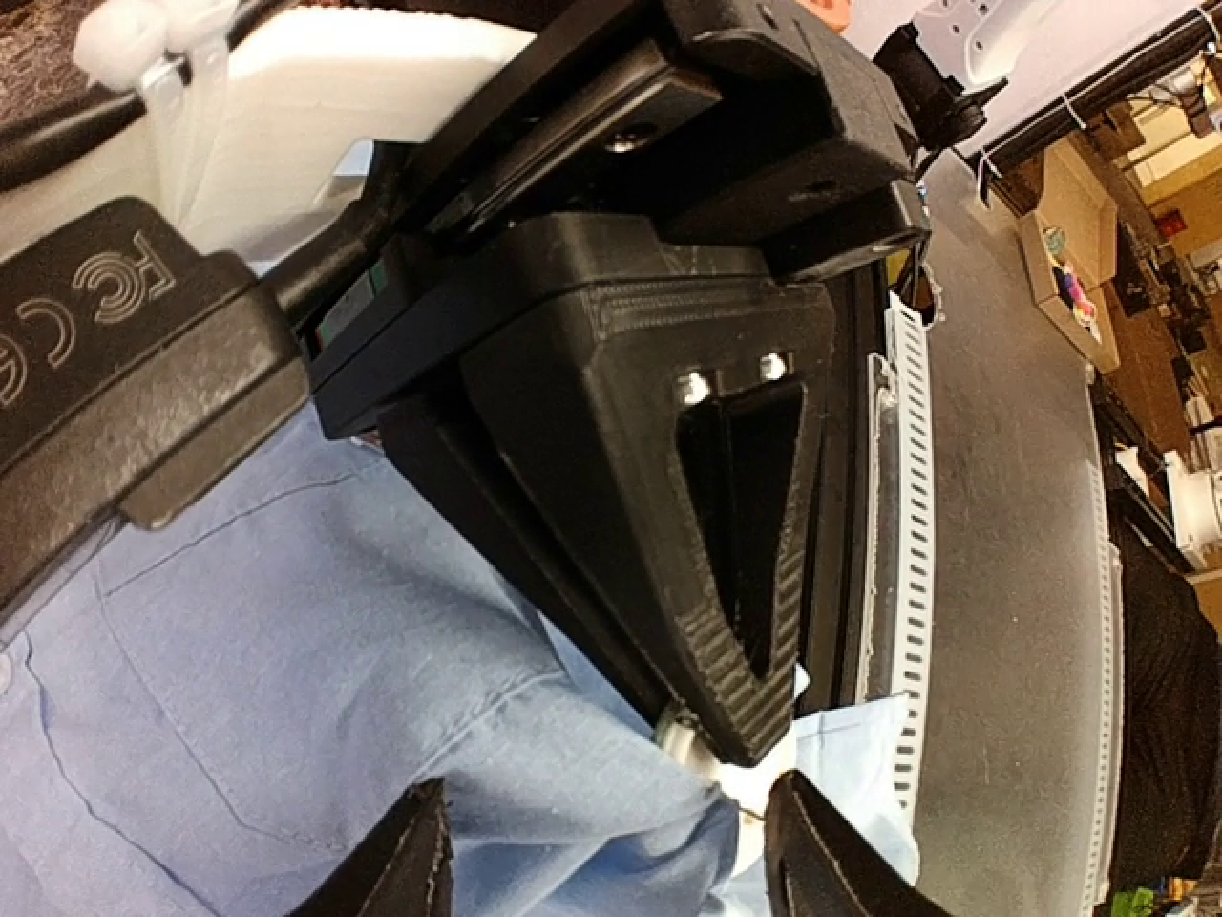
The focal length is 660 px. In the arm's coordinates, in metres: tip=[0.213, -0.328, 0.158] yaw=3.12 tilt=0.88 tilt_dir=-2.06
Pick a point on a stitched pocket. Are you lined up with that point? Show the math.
Stitched pocket: pixel (251, 652)
Going straight down, the gripper lands at: (610, 808)
Gap right in the picture: about -0.056 m
Gap up in the picture: about 0.023 m
Picture right, in the arm's axes = (cos(yaw), sin(yaw)) = (cos(3.12), sin(3.12)) = (-1.000, 0.022)
Picture up, in the arm's axes = (-sin(yaw), cos(yaw)) = (-0.022, -1.000)
Move = gap right * picture right + gap up * picture up = -0.056 * (-1.000, 0.022) + 0.023 * (-0.022, -1.000) = (0.055, -0.024) m
Goal = tip + move = (0.213, -0.328) + (0.055, -0.024) = (0.268, -0.352) m
Length of the move = sqrt(0.055^2 + (-0.024)^2) = 0.060 m
Lined up (within 0.02 m)? 0.060 >= 0.02, so no
